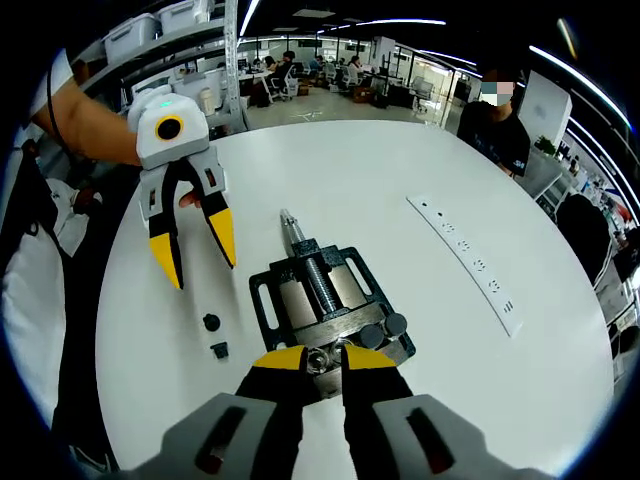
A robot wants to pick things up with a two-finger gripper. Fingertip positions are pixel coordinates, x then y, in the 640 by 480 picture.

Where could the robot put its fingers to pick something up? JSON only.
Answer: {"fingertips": [[215, 367], [231, 333]]}

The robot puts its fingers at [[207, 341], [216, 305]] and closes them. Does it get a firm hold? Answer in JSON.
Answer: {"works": true}

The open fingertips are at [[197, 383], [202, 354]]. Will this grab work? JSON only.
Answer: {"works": false, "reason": "misses"}

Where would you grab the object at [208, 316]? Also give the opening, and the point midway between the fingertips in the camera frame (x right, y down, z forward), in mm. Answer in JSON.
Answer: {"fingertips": [[198, 321], [228, 324]], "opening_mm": 38, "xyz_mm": [-120, 82, 199]}

